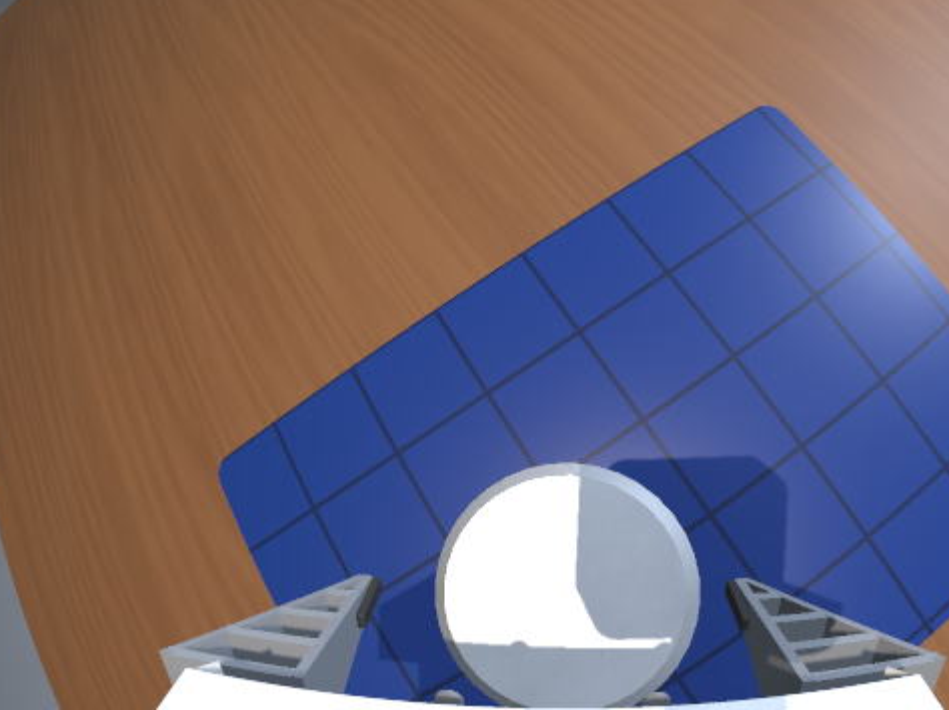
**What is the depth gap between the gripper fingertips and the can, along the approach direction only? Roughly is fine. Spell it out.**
one centimetre

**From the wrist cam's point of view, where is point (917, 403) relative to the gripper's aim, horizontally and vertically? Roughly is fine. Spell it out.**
seventeen centimetres to the right; one centimetre up

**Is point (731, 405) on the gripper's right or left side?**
right

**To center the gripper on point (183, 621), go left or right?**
left

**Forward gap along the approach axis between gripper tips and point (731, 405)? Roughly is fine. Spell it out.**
fourteen centimetres

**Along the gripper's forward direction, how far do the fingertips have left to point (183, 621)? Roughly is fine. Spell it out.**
eleven centimetres

